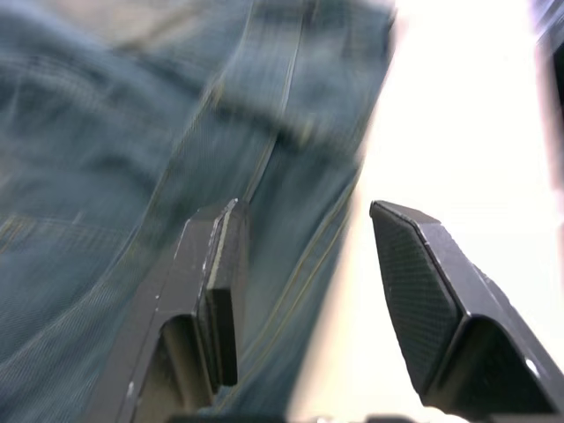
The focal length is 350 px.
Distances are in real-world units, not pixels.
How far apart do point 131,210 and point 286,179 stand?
94 millimetres

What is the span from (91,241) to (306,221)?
0.391ft

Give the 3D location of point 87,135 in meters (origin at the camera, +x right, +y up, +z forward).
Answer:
(-0.130, 0.051, 0.232)

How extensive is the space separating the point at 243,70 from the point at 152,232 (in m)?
0.144

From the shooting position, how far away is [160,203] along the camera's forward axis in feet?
0.669

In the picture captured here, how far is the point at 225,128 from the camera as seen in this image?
0.769 ft

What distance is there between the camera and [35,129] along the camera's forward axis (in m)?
0.232

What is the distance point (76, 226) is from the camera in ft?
0.627

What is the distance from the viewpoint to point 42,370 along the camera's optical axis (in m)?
0.152

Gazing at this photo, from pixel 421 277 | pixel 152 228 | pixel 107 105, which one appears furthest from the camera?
pixel 107 105

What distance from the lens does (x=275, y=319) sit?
17.7cm

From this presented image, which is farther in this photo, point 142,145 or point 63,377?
point 142,145

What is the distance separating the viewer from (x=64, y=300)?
16.6 centimetres

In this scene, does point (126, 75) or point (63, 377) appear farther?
point (126, 75)

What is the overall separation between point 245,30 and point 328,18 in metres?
0.074

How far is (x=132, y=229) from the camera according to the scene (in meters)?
0.192

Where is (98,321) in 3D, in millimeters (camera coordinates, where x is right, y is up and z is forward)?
(-85, -52, 161)

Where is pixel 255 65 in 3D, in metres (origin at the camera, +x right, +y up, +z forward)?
(-0.019, 0.111, 0.265)

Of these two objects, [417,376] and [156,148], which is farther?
[156,148]

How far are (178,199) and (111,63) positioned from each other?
0.476 ft

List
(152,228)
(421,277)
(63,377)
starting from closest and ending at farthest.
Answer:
1. (421,277)
2. (63,377)
3. (152,228)

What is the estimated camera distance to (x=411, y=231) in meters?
0.073

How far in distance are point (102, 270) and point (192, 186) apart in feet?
0.226
